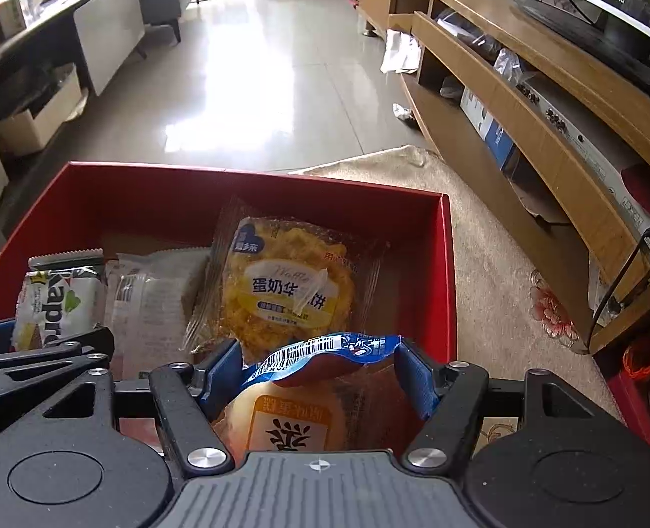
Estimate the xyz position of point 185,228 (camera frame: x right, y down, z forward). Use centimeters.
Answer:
(-10.2, -2.6, 25.9)

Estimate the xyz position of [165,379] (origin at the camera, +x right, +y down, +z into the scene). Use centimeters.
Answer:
(-4.0, 2.9, 8.5)

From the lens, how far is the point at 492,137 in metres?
0.606

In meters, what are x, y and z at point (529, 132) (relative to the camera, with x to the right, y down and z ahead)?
(0.250, -0.161, 0.388)

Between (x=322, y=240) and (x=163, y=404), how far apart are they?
0.155 m

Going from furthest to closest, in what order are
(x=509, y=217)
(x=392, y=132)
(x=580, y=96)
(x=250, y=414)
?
(x=392, y=132) → (x=509, y=217) → (x=580, y=96) → (x=250, y=414)

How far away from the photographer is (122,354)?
0.193m

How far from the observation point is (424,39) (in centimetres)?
63.8

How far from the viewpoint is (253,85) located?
102.4 centimetres

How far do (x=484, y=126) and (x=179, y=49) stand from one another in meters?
1.259

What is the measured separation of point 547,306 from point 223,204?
0.804ft

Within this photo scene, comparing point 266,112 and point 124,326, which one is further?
point 266,112

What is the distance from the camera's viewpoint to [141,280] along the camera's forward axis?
0.718 feet

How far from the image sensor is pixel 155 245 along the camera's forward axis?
10.53 inches

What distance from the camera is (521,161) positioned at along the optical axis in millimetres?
547

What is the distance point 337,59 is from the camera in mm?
1173

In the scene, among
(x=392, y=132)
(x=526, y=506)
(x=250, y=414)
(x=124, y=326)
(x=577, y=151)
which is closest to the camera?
(x=526, y=506)

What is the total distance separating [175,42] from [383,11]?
35.46 inches

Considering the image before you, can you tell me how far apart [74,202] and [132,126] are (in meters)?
0.796

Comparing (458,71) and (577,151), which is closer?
(577,151)

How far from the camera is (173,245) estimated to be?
0.268 metres

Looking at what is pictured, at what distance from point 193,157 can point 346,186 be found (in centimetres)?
68.7

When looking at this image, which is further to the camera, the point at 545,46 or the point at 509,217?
the point at 509,217
